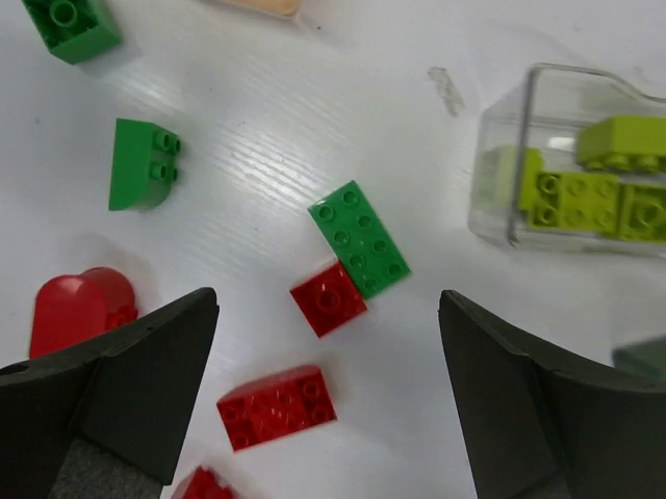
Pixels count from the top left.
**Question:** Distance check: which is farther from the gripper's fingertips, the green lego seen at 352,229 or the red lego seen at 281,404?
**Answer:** the red lego

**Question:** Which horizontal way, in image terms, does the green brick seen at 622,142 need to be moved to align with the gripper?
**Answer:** left

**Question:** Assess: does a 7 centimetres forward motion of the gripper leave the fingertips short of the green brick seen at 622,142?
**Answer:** yes

